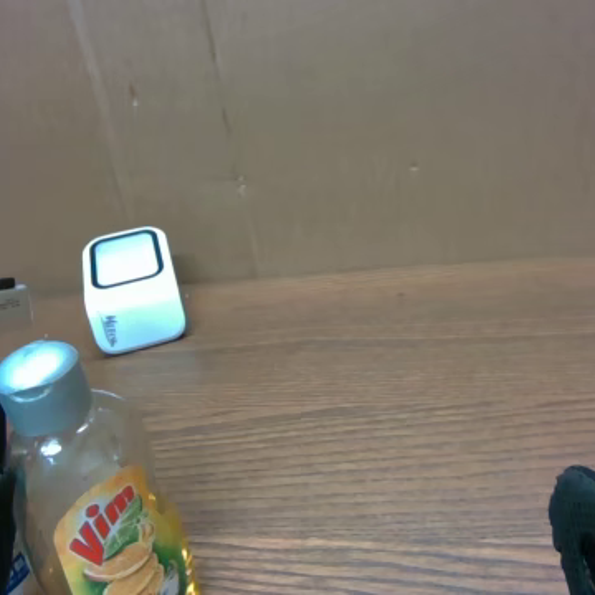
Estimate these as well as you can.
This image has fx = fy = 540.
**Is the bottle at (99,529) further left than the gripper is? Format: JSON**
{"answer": true}

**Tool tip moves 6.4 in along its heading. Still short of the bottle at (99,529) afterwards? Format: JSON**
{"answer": false}

